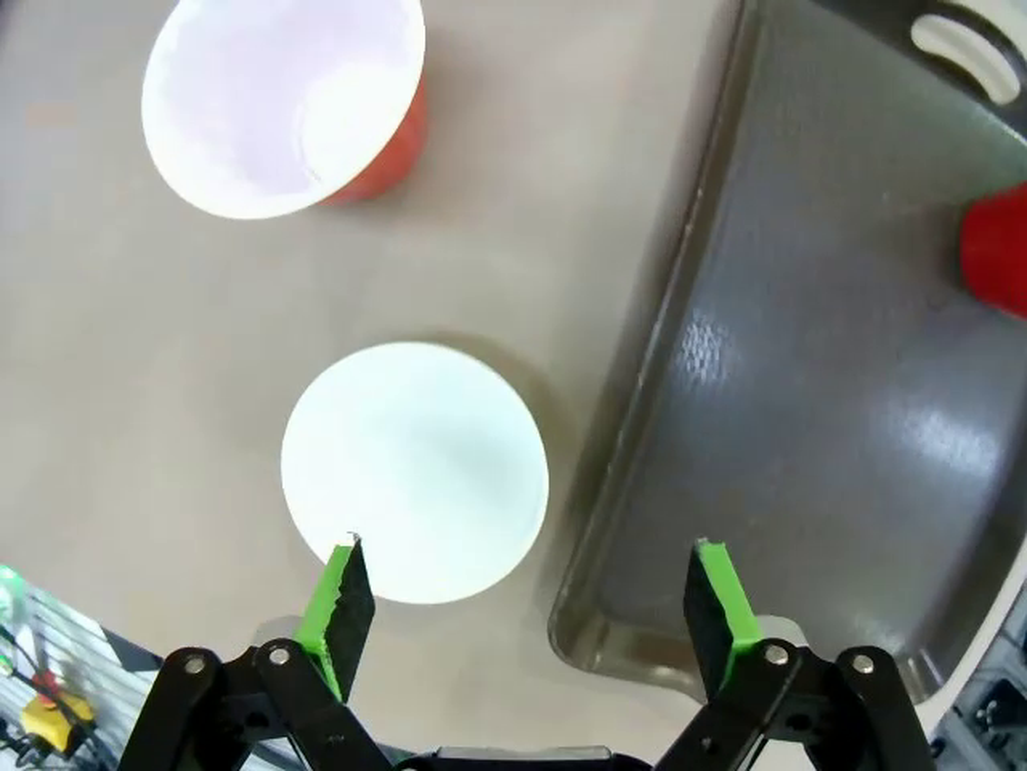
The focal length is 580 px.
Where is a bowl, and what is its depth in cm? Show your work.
Pixel: (414, 468)
Edges: (301, 394), (531, 545)
Size in the image = sqrt((531 - 301)**2 + (545 - 394)**2) = 275 px
Real size ~ 11.3 cm
Distance from the camera = focal length * real size / size in the image = 580 * 11.3 / 275 = 23.8 cm
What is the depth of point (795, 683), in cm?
8.3
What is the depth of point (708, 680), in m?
0.103
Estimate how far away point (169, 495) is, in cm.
29.1
